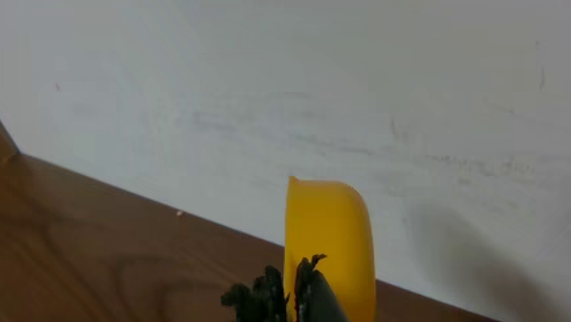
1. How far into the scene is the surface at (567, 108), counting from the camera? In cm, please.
21.4 cm
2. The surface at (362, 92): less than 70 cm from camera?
yes
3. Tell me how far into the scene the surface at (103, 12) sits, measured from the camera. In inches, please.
16.3 in
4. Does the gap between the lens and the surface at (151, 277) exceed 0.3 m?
yes
